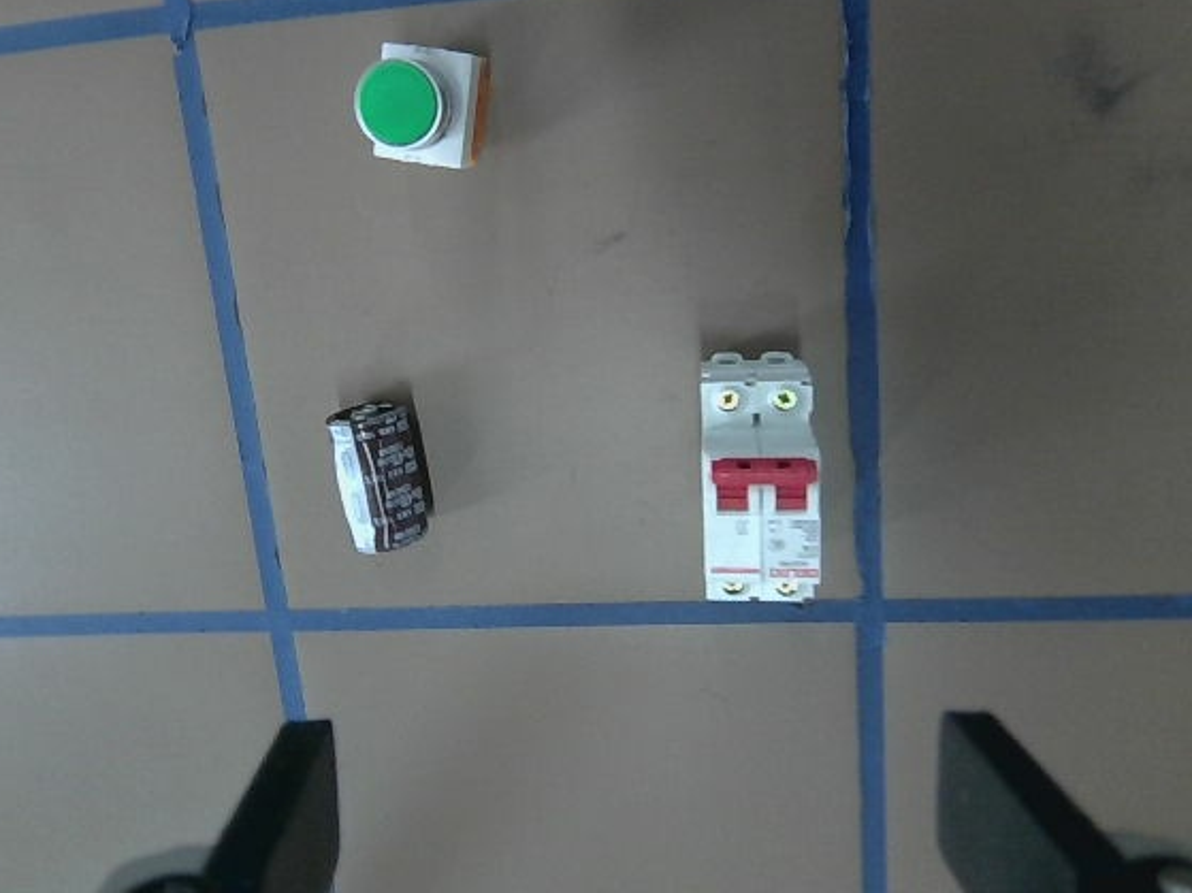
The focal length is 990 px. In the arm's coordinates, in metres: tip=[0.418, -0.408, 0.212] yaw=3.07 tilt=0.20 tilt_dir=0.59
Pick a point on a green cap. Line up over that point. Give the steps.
Green cap: at (397, 92)
Spot straight below the gripper: (675, 411)
Error right in the picture ≈ -0.082 m
Error up in the picture ≈ 0.111 m
Picture right, in the arm's axes = (cos(yaw), sin(yaw)) = (cos(3.07), sin(3.07)) = (-0.997, 0.072)
Picture up, in the arm's axes = (-sin(yaw), cos(yaw)) = (-0.072, -0.997)
Move = error right × picture right + error up × picture up = -0.082 × (-0.997, 0.072) + 0.111 × (-0.072, -0.997) = (0.074, -0.117) m
Goal = tip + move = (0.418, -0.408) + (0.074, -0.117) = (0.492, -0.525) m
Length of the move = √(0.074² + (-0.117)²) = 0.138 m
Lined up to begin with (within 0.02 m)? 0.138 ≥ 0.02, so no
